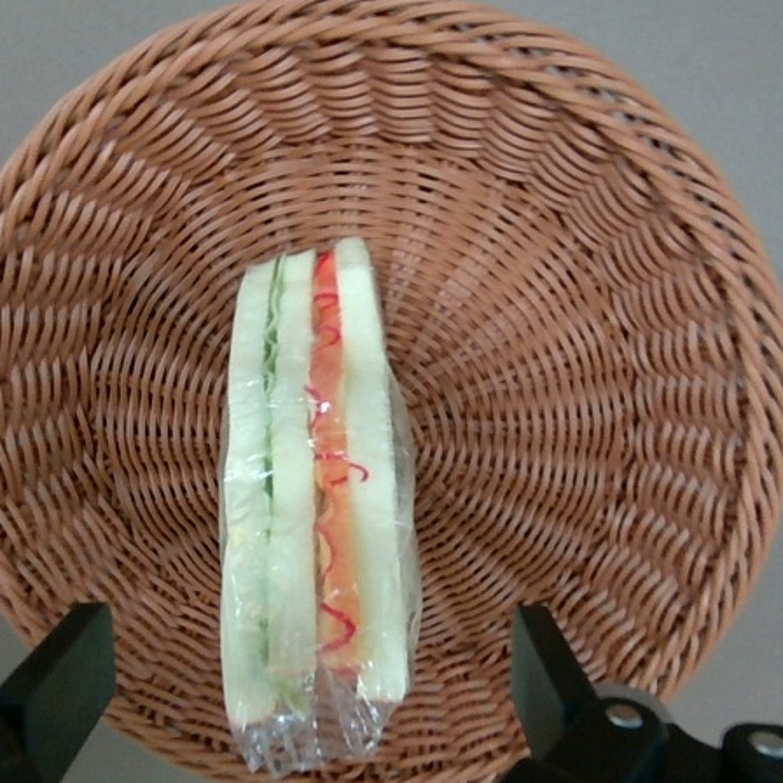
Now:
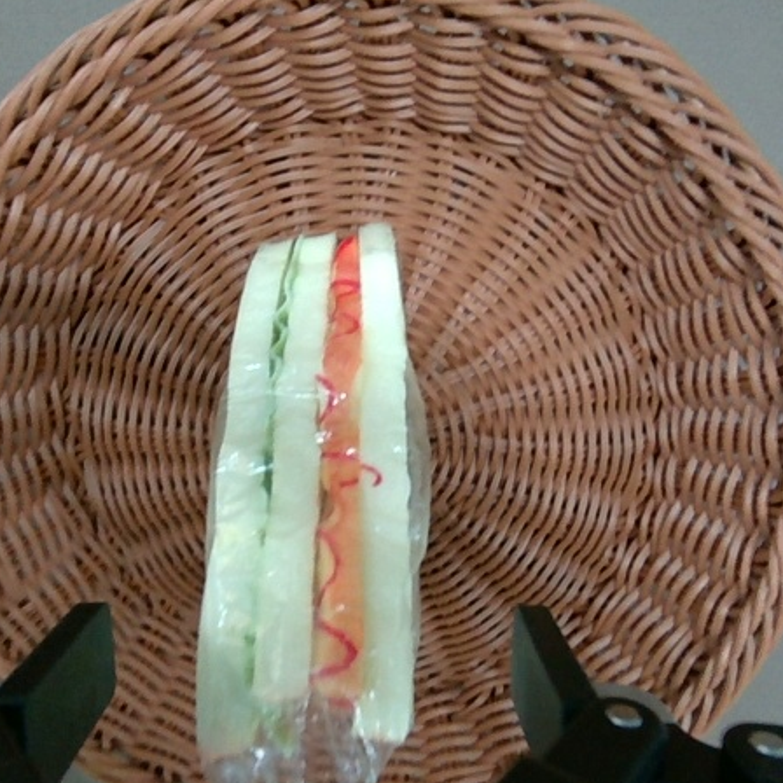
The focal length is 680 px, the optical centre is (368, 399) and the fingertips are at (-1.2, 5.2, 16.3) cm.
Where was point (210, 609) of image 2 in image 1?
[228, 600]
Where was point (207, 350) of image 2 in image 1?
[211, 364]
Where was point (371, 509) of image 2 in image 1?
[360, 503]
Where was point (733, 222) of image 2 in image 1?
[674, 208]
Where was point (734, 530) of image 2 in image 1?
[708, 487]
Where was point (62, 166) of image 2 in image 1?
[62, 217]
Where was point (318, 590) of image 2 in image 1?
[319, 578]
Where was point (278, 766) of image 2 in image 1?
[294, 728]
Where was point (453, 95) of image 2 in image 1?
[409, 111]
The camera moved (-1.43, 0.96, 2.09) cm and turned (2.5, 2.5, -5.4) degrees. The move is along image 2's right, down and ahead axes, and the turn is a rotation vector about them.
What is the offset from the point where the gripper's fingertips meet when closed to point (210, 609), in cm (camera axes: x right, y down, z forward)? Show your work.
In image 1: (228, 600)
Lens distortion: small
Corrected for the turn = (228, 600) rotated by (-2.5, -2.5, 5.4) degrees = (174, 619)
Shift in x = 174 - 210 = -36 px
Pixels from centre = 174 - 368 = -194 px
Depth = (focal length * move right - pixels from centre * move ahead) / shift = (680 * (-1.43) - (-194) * 2.09) / (-36) = (-972.4 - (-405.46)) / (-36) = -566.94 / (-36) = 15.7 cm
Right of the camera = (x - centre x) * depth / focal length = (210 - 368) * 15.7 / 680 = -3.6 cm
Down from the camera = (y - centre y) * depth / focal length = (609 - 399) * 15.7 / 680 = 4.8 cm
Offset = (right, down, depth) - fingertips = (-3.6, 4.8, 15.7) - (-1.2, 5.2, 16.3) = (-2.4, -0.4, -0.6) cm
Between the fingers? maybe
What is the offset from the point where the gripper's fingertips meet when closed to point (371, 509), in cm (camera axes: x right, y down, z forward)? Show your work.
In image 1: (360, 503)
Lens distortion: small
Corrected for the turn = (360, 503) rotated by (-2.5, -2.5, 5.4) degrees = (319, 531)
Shift in x = 319 - 371 = -52 px
Pixels from centre = 319 - 368 = -49 px
Depth = (focal length * move right - pixels from centre * move ahead) / shift = (680 * (-1.43) - (-49) * 2.09) / (-52) = (-972.4 - (-102.41)) / (-52) = -869.99 / (-52) = 16.7 cm
Right of the camera = (x - centre x) * depth / focal length = (371 - 368) * 16.7 / 680 = 0.1 cm
Down from the camera = (y - centre y) * depth / focal length = (509 - 399) * 16.7 / 680 = 2.7 cm
Offset = (right, down, depth) - fingertips = (0.1, 2.7, 16.7) - (-1.2, 5.2, 16.3) = (1.3, -2.5, 0.4) cm
Between the fingers? no
